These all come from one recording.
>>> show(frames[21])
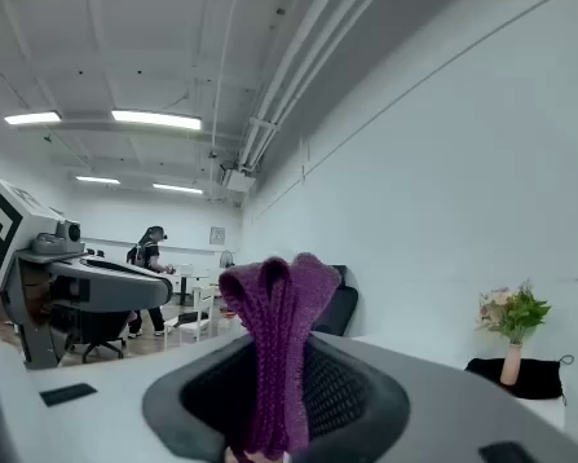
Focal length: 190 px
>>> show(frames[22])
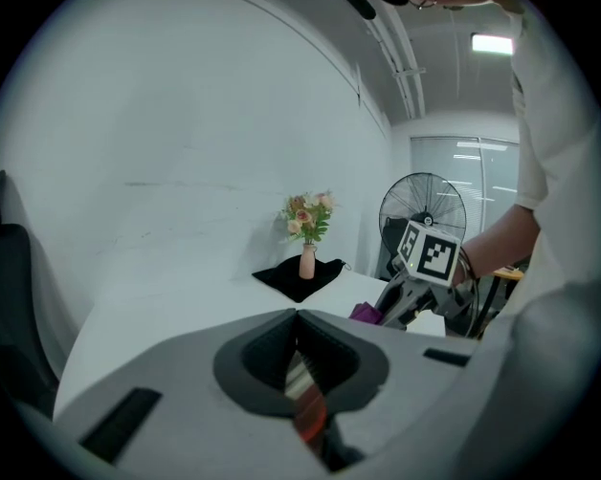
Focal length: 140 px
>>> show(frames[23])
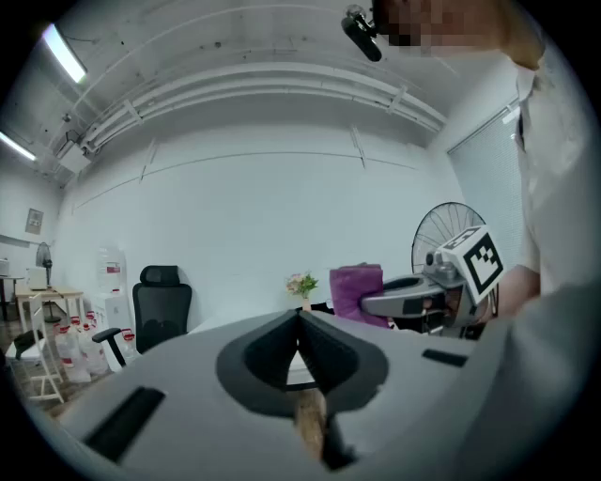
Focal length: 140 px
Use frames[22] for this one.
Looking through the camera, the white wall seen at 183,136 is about 0.9 feet away.
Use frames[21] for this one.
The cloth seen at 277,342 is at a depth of 0.3 feet.
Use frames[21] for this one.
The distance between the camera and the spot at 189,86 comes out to 7.2 feet.
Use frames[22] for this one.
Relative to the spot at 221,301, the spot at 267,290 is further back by 0.3 feet.
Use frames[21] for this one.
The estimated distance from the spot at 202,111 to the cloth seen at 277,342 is 11.7 feet.
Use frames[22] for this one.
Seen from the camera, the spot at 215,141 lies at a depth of 1.1 feet.
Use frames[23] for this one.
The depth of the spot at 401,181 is 4.3 feet.
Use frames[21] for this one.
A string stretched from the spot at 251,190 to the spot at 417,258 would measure 13.3 feet.
